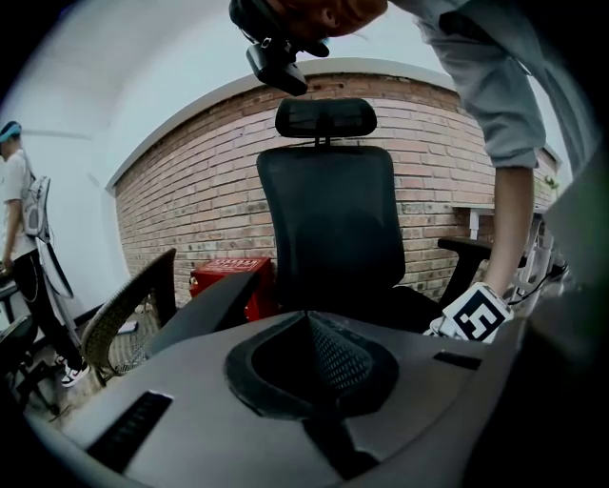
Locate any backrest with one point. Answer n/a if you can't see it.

(328, 219)

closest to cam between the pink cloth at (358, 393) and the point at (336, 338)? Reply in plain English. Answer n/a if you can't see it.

n/a

